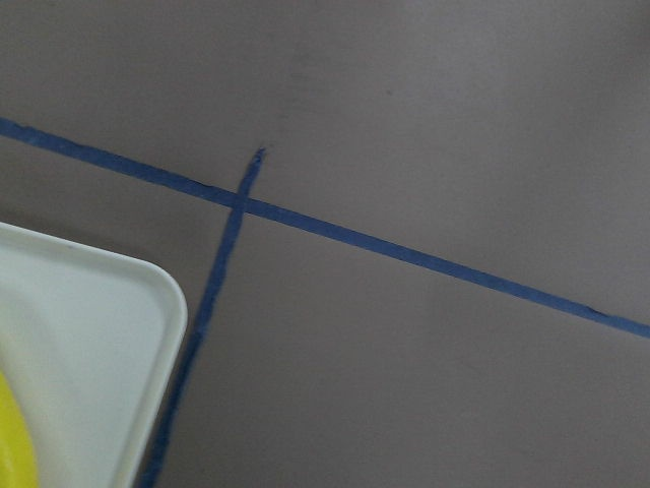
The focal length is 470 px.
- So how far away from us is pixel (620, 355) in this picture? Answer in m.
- The depth is 0.397 m.
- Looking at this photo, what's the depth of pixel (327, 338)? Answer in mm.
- Around 319 mm.
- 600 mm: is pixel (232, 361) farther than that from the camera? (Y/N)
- N.
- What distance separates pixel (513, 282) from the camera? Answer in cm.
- Depth: 36.9 cm.
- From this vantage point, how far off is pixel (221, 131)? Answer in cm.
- 30.8 cm or so.
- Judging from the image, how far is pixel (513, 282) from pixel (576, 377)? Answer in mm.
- I'd say 97 mm.
